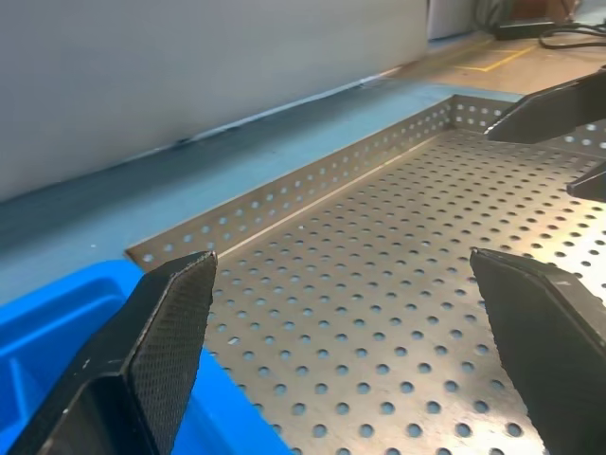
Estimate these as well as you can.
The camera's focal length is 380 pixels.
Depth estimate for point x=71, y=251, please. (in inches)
Around 12.7 in.

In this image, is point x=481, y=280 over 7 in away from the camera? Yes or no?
no

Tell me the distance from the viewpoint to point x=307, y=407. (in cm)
18.4 cm or so.

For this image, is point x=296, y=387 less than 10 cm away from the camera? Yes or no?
no

